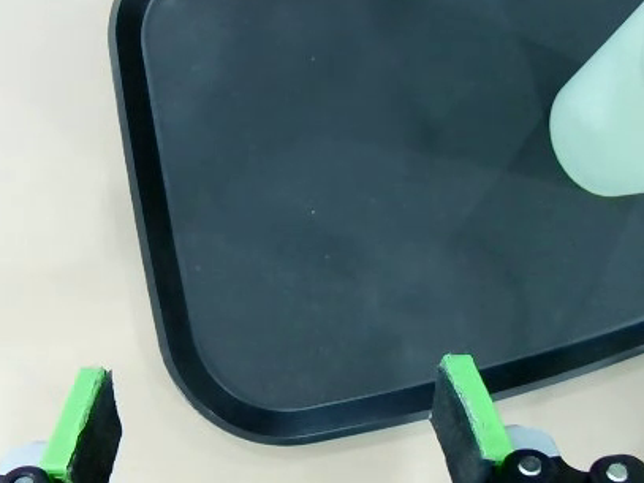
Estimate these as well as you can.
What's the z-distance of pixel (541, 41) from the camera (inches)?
11.0in
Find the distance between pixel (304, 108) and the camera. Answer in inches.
10.9in
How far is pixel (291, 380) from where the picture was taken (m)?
0.270m
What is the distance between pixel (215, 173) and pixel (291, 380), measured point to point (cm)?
10.7cm
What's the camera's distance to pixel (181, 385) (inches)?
10.1in
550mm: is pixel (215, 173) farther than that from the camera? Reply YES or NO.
NO
